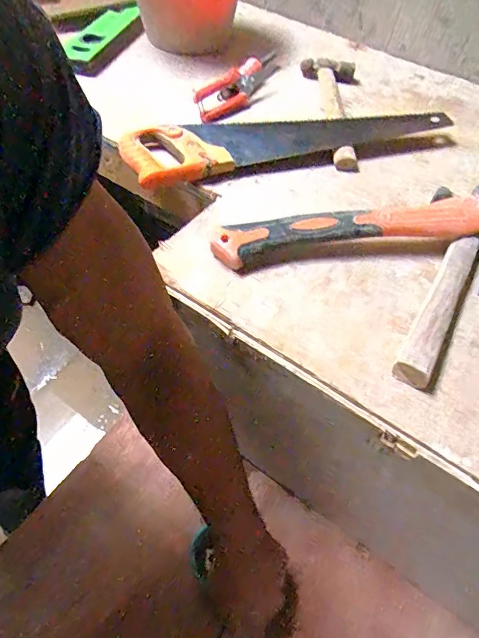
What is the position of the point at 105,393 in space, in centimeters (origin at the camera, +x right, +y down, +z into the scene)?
(-42.9, 23.8, 135.8)

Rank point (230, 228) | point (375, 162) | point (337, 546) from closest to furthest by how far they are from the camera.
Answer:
1. point (230, 228)
2. point (337, 546)
3. point (375, 162)

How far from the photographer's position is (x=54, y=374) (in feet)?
4.556

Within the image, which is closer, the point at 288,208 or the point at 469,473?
the point at 469,473

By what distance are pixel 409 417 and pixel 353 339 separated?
9.3cm

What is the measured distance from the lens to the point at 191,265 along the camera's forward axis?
47.9cm

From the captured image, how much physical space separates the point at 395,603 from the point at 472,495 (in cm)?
25.6

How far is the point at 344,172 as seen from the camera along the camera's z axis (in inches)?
24.42

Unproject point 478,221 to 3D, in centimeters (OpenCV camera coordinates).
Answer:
(28.9, -11.7, 51.3)

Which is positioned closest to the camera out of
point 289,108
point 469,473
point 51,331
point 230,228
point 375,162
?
point 469,473

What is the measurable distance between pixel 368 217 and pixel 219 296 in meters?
0.198

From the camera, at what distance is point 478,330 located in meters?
0.456

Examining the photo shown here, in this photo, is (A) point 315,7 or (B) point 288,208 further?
(A) point 315,7

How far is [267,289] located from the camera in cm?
46.8

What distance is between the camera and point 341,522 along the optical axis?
564 millimetres

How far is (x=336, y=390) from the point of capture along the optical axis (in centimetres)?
39.8

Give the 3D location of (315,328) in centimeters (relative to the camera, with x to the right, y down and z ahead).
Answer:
(7.9, 1.0, 44.2)

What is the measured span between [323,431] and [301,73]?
70.0cm

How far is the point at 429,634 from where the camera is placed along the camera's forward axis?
511 millimetres

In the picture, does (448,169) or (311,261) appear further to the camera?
(448,169)

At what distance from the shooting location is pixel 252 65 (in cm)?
73.6

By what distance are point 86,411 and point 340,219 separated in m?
1.153

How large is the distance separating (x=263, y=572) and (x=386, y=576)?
165mm
